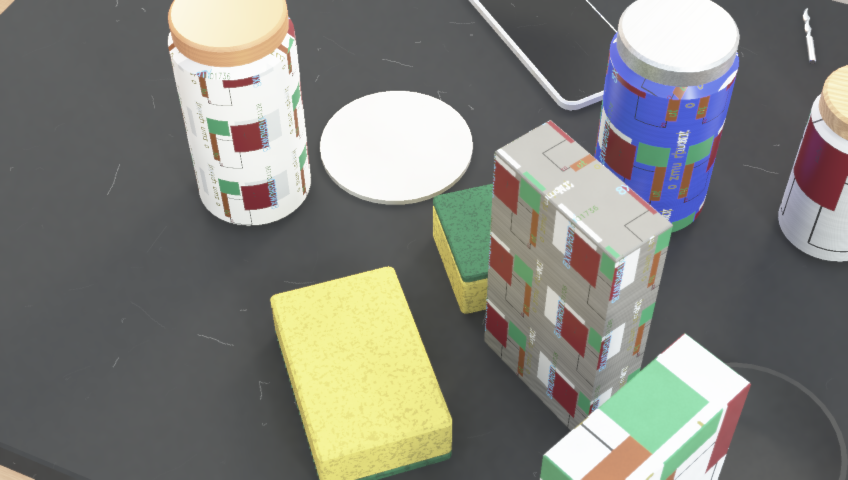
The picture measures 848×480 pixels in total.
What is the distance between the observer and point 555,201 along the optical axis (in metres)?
0.601

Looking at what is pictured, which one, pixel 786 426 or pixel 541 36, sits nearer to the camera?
pixel 786 426

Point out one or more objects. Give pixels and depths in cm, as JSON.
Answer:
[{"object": "coaster", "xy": [396, 147], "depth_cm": 84.7}, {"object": "jar", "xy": [668, 101], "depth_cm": 70.6}]

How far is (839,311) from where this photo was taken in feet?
2.502

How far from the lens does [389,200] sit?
2.678 ft

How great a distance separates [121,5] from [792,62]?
49.7cm

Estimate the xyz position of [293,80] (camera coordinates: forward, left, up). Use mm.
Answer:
(738, 77, 94)

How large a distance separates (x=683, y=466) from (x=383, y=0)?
51.6cm

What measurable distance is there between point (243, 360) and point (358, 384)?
0.091m

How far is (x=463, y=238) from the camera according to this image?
75.2 cm

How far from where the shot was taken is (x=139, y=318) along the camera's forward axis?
762 mm

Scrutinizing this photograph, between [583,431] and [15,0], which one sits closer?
[583,431]

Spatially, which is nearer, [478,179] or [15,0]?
[478,179]

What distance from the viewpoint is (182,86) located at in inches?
28.59

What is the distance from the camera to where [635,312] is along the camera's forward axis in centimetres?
63.1

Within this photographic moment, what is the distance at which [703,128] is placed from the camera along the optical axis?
727 millimetres

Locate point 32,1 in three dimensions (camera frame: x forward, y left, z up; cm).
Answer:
(95.2, 29.6, 18.0)

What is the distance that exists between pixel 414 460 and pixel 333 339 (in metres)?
0.081
